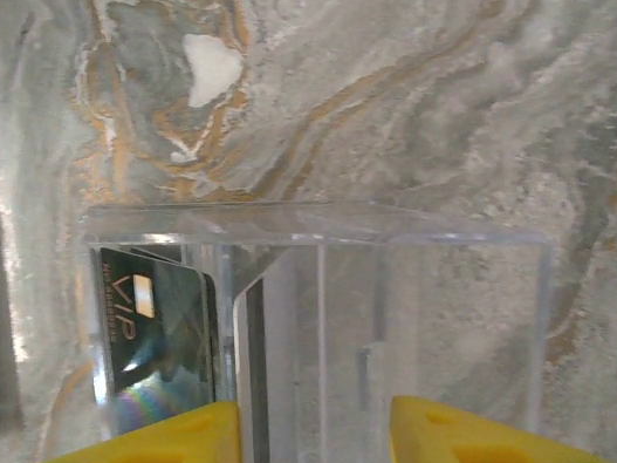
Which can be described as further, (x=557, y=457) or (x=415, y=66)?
(x=415, y=66)

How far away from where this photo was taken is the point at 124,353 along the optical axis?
4.36 inches

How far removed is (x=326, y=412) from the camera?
0.523ft

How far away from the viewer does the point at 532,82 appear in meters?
0.149

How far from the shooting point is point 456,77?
5.80 inches

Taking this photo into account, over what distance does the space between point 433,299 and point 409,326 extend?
0.013 meters

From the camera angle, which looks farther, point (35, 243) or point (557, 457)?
point (35, 243)

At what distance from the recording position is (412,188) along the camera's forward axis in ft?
0.497

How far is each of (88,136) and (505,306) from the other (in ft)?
0.491

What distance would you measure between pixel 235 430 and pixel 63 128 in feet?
0.358

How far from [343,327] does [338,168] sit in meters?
0.054

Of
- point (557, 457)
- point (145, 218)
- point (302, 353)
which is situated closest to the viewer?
point (557, 457)

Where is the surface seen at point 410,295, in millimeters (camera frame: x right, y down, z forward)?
(35, 22, 156)

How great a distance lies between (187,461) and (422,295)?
107 millimetres

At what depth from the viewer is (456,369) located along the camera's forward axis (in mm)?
162

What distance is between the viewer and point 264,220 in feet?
0.405

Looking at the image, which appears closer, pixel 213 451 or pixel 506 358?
pixel 213 451

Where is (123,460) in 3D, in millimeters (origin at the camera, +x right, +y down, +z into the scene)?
(-29, 35, 69)

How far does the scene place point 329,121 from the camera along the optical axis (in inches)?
5.78

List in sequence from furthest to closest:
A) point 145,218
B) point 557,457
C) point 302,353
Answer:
point 302,353, point 145,218, point 557,457

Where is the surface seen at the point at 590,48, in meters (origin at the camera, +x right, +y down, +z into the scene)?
(0.092, -0.060, 0.149)

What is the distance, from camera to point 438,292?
15.7 centimetres
